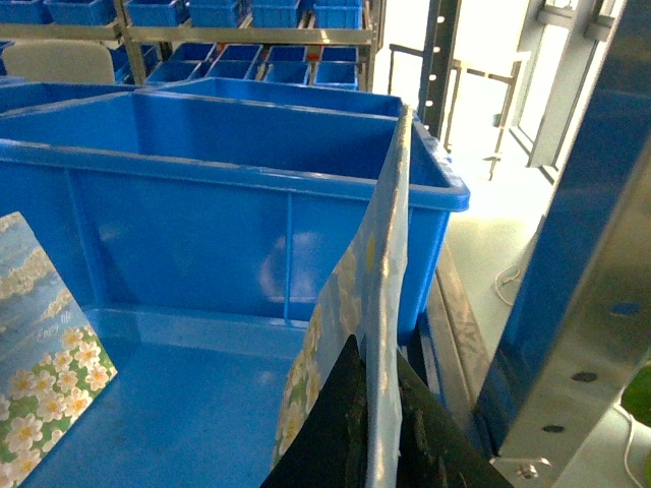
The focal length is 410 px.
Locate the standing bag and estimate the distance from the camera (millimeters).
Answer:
(40, 356), 288 millimeters

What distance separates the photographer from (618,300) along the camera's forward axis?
0.609 ft

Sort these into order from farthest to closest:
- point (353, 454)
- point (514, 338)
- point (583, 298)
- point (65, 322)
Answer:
point (65, 322) > point (514, 338) > point (583, 298) > point (353, 454)

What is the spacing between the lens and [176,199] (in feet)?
1.118

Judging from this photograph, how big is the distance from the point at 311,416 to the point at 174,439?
11.30 inches

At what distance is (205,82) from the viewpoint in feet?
2.710

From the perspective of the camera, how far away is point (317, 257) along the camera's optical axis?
1.175 feet

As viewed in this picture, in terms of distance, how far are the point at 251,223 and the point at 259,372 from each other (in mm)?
135

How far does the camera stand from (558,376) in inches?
8.59

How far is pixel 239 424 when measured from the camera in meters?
0.323

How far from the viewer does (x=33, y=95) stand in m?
0.886

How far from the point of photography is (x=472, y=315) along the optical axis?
452mm

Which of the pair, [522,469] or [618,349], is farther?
[522,469]

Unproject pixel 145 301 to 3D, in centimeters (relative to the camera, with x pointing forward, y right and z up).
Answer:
(40.0, -18.7, -4.6)

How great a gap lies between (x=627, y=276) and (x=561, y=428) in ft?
0.373

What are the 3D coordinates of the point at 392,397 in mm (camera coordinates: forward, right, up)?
(75, 10, -26)

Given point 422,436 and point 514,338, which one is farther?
point 514,338

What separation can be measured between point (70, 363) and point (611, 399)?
1.196 ft
